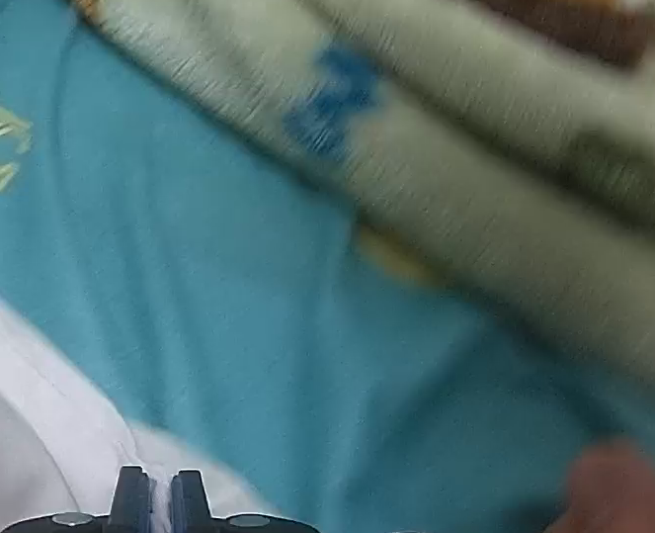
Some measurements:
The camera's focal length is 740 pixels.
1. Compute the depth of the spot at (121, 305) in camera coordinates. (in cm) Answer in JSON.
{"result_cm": 19.7}
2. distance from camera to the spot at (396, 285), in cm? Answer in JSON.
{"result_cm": 23.5}
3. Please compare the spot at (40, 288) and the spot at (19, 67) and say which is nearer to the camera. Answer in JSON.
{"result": "spot at (40, 288)"}
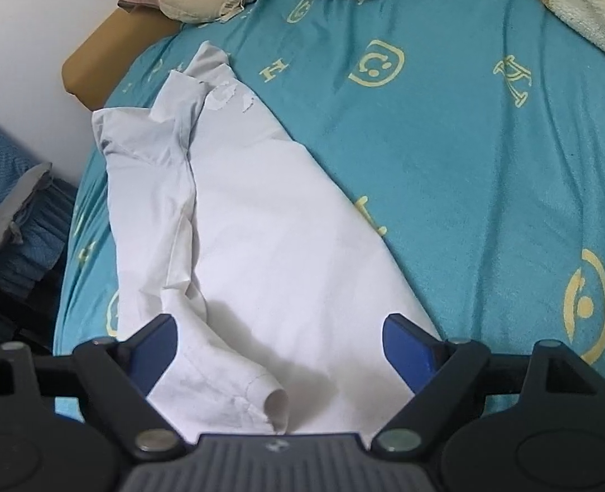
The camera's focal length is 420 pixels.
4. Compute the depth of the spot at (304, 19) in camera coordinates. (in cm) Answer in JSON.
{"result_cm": 62.8}
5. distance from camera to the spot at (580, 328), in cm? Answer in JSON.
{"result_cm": 18.3}
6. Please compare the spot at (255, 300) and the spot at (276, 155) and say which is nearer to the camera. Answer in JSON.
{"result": "spot at (255, 300)"}
